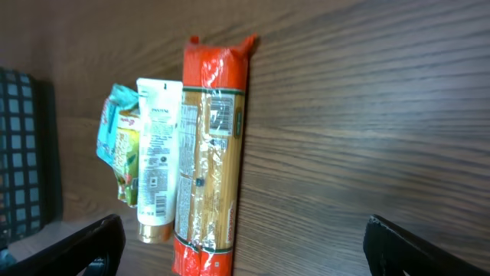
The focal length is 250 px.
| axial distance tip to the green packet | 21.6 cm |
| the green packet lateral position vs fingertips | 16.1 cm left |
